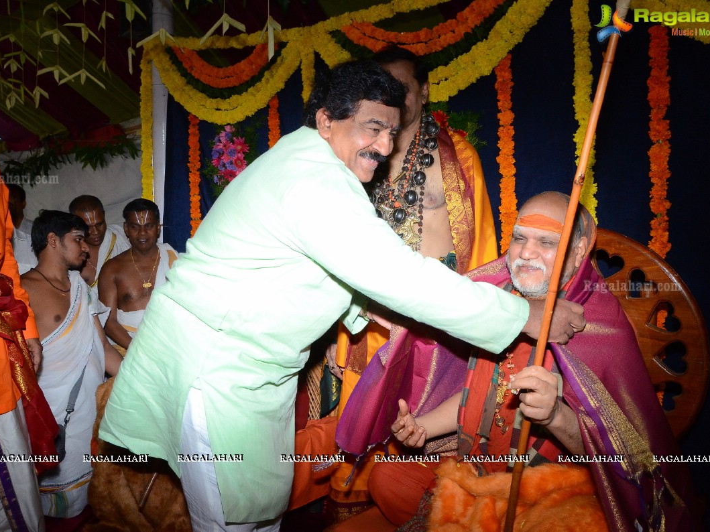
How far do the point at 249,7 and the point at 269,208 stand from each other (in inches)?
183

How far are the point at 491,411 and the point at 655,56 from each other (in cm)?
267

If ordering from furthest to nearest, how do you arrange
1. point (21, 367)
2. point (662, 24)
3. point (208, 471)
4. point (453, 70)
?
point (453, 70) → point (662, 24) → point (21, 367) → point (208, 471)

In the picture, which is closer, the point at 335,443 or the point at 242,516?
the point at 242,516

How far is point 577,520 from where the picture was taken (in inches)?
68.5

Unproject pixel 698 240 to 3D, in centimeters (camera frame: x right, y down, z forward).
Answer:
(220, -16, 316)

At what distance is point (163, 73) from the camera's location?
5.41 metres

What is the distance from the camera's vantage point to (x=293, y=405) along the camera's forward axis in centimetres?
193

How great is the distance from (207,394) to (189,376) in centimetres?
9

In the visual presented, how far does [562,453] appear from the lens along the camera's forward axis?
2.10 m

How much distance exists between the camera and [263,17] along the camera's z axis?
17.5 ft

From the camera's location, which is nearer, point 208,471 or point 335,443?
point 208,471

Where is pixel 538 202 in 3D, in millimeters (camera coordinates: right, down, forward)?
(784, -274, 2106)

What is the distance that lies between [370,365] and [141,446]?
1016 mm

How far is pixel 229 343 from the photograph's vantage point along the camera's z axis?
1.65 m

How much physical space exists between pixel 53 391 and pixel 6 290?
4.12 feet

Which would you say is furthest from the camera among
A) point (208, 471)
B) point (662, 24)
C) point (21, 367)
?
point (662, 24)

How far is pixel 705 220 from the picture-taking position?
10.2ft

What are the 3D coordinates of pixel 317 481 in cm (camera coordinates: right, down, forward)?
(-22, 126, 289)

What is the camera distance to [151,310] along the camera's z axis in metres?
1.80

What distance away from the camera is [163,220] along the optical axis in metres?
5.66

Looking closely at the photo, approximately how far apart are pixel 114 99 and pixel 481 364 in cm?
658
